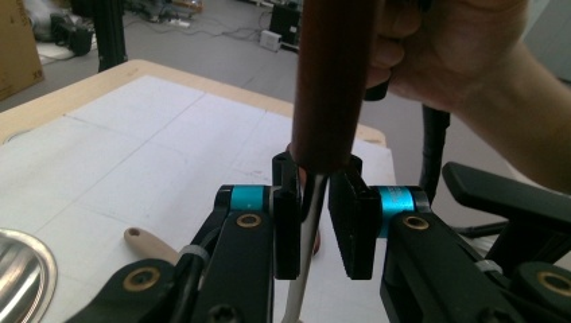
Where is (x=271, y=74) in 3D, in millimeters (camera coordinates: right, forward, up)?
(-113, 2489, 733)

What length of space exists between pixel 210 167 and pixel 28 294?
21.9 cm

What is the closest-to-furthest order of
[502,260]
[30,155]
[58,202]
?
1. [58,202]
2. [30,155]
3. [502,260]

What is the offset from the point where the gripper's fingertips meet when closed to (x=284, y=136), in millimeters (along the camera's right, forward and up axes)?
(-10, 390, 48)

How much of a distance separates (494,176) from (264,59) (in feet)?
8.372

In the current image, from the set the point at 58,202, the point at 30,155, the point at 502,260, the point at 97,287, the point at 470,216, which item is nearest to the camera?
the point at 97,287

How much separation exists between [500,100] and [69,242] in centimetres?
38.3

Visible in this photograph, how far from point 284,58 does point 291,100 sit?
3.138ft

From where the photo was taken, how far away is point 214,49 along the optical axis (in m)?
2.688

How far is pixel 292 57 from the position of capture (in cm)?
300.9

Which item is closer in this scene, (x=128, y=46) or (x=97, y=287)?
(x=97, y=287)

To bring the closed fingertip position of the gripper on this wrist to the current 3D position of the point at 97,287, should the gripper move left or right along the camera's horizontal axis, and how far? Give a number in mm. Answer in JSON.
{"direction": "left", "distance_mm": 169}

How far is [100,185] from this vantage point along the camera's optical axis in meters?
0.330

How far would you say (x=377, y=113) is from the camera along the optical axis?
233.3cm

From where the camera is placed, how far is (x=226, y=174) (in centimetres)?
39.2

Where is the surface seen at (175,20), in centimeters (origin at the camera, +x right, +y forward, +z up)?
(-117.1, 311.9, 150.4)

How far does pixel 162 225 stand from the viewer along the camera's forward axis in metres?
0.306

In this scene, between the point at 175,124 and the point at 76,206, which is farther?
the point at 175,124

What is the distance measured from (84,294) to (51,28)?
2360 millimetres

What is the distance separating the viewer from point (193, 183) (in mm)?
365

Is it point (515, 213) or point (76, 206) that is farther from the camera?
point (515, 213)

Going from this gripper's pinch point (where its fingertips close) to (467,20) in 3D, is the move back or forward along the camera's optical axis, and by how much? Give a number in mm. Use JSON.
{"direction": "forward", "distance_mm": 52}

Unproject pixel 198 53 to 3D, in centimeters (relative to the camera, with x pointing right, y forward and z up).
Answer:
(-74.5, 252.0, 93.1)

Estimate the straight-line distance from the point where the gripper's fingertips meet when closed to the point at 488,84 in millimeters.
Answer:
172

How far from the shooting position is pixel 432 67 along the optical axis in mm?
197

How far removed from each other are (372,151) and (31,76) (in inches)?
74.48

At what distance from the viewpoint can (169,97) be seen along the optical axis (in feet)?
1.713
